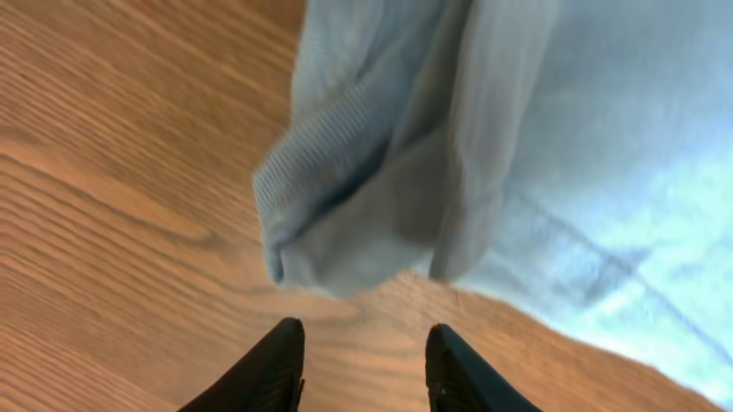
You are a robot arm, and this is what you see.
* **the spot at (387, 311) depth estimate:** 149 millimeters.
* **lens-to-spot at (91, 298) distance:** 180 millimeters.
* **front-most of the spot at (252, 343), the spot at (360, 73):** The spot at (360, 73).
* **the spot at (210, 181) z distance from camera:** 140 millimeters.
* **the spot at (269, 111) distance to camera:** 125 millimeters.
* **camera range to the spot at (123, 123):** 137 millimeters.
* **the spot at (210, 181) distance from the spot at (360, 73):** 73 millimeters.
